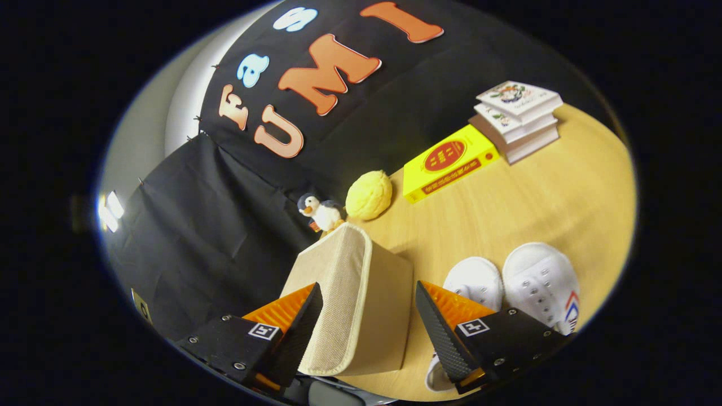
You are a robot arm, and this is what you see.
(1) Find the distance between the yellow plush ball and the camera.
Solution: 54.0 cm
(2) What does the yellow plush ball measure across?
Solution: 13.7 cm
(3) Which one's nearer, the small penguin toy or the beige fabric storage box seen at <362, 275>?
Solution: The beige fabric storage box
